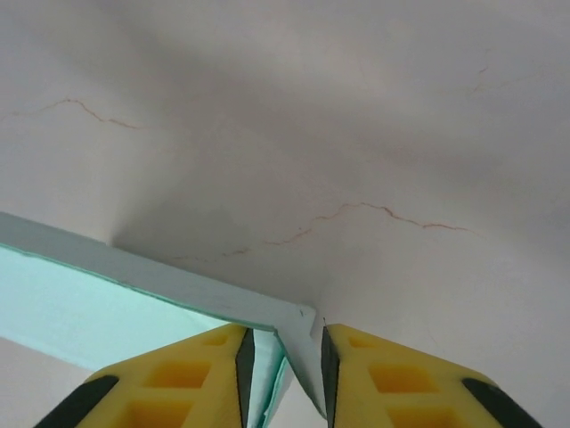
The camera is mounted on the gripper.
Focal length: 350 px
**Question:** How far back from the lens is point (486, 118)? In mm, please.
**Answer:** 211 mm

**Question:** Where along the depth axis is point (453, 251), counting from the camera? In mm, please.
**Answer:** 204 mm

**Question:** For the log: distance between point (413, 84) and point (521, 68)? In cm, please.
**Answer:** 6.3 cm

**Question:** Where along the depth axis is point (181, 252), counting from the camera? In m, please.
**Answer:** 0.238 m

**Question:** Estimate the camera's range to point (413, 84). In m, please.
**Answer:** 0.223 m

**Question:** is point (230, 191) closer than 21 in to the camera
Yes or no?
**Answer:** yes

